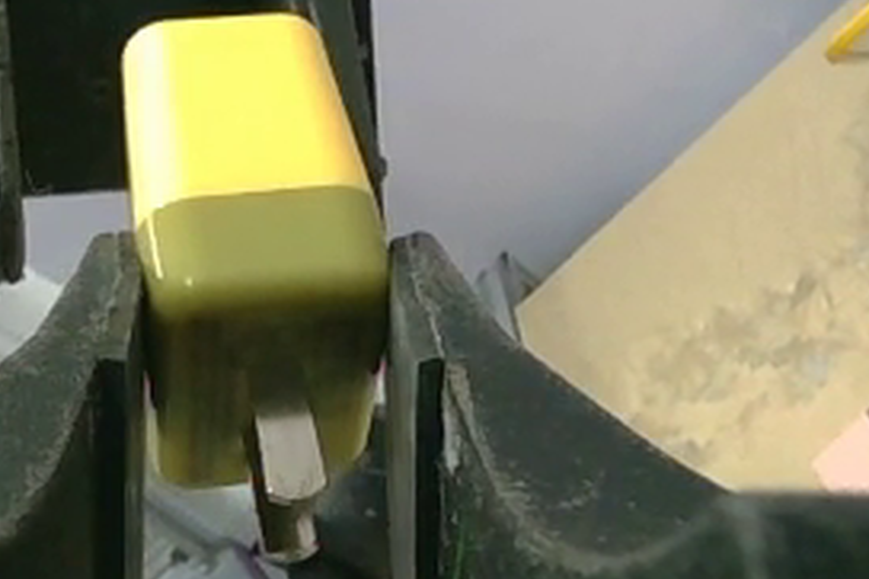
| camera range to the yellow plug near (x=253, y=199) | 13.5 cm |
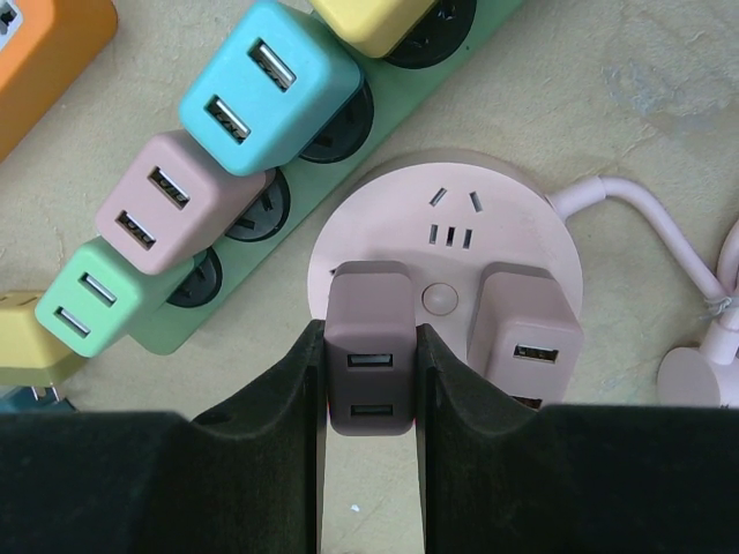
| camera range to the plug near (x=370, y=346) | 12.5 cm |
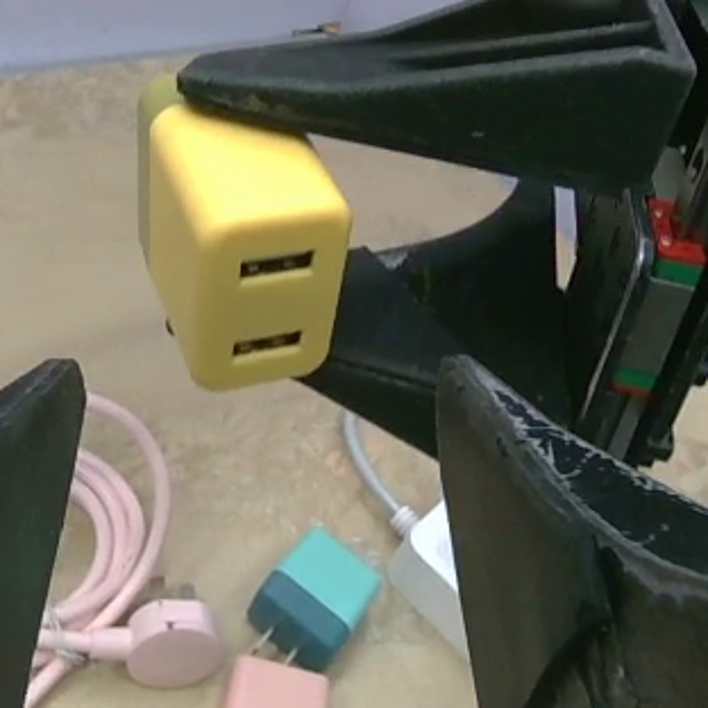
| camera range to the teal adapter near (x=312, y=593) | 37.1 cm |
